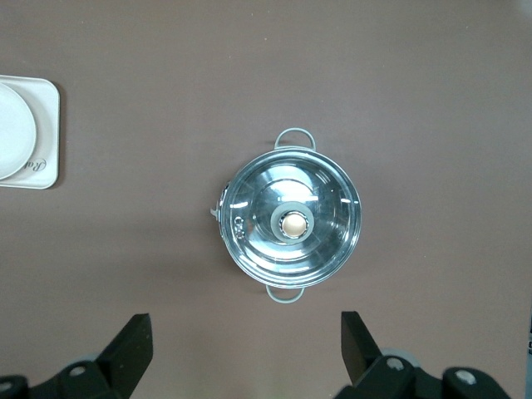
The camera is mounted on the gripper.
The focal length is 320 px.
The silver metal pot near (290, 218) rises 161mm from the table.
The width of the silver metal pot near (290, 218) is 247mm.
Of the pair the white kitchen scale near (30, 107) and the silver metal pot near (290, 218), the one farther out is the white kitchen scale.
